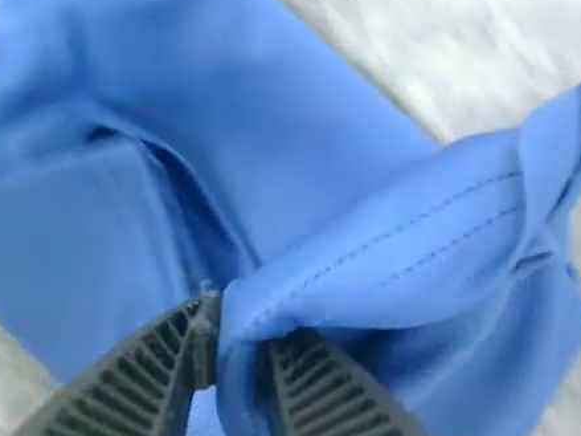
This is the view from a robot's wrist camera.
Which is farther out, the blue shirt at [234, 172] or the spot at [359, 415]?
the blue shirt at [234, 172]
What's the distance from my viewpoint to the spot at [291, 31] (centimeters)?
around 18.1 cm
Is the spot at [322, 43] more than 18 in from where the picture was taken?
no
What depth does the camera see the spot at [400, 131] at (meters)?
around 0.184 m
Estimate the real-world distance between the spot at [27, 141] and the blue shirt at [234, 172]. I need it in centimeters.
around 6.2 cm
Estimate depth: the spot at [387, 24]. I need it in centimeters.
around 19.5 cm
